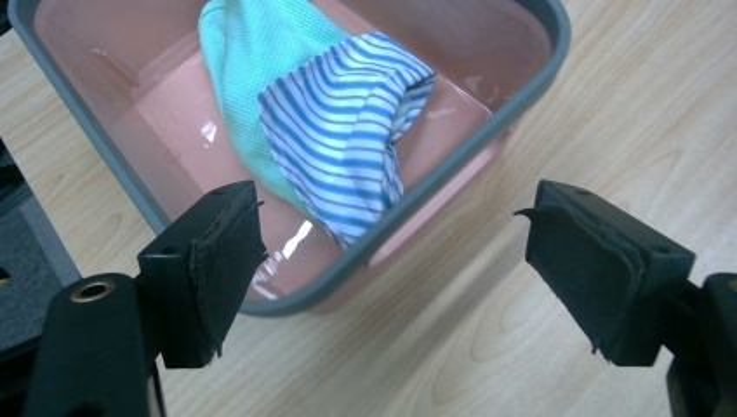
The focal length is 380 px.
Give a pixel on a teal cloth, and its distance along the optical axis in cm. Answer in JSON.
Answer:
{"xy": [252, 59], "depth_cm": 23.0}

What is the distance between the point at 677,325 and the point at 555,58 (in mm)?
138

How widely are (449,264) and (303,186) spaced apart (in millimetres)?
94

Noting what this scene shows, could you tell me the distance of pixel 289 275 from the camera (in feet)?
0.74

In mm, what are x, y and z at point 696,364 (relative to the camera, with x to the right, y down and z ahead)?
(55, 26, 63)

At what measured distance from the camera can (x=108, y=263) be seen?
0.813ft

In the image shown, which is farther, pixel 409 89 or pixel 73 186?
pixel 73 186

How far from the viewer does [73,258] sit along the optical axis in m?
0.25

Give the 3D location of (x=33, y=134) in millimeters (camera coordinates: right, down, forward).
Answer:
(-265, -59, 296)

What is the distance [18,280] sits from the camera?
3.358ft

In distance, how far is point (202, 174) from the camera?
0.854ft

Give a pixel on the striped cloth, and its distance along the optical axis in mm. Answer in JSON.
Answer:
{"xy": [348, 148], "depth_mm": 204}

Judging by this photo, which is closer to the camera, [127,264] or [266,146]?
[266,146]

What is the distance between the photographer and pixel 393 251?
0.22m

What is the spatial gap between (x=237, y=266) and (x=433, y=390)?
5.89 inches

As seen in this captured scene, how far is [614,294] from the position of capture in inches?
2.87

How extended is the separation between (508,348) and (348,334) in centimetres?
8.6

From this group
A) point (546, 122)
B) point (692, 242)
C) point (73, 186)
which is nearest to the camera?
point (692, 242)

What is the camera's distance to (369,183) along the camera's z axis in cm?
19.7

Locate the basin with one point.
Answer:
(365, 264)
